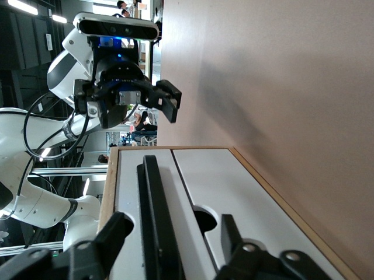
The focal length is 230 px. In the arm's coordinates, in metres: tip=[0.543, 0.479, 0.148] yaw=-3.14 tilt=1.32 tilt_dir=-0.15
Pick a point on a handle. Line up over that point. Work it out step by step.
Handle: pixel (155, 222)
Where the gripper would land: (333, 206)
Offset right in the image ≈ -0.010 m
Offset up in the image ≈ -0.002 m
Image right, in the arm's axes = (cos(yaw), sin(yaw)) = (cos(-3.14), sin(-3.14)) = (-1.000, -0.002)
Image up, in the arm's axes = (-sin(yaw), cos(yaw)) = (0.002, -1.000)
Move = offset right * image right + offset up * image up = -0.010 * (-1.000, -0.002) + (-0.002) * (0.002, -1.000) = (0.010, 0.002) m
Goal = tip + move = (0.543, 0.479) + (0.010, 0.002) = (0.553, 0.481) m
Distance to move = sqrt(0.010^2 + 0.002^2) = 0.010 m
Lined up before moving (within 0.02 m)? 0.010 < 0.02, so yes
